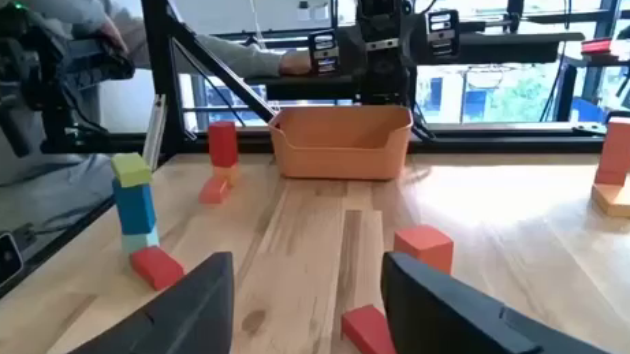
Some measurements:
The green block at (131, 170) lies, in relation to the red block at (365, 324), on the left side of it in the image.
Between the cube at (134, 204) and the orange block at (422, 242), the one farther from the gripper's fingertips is the cube.
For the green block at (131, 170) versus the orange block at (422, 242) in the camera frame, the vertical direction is up.
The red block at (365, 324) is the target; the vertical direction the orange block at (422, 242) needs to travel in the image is down.
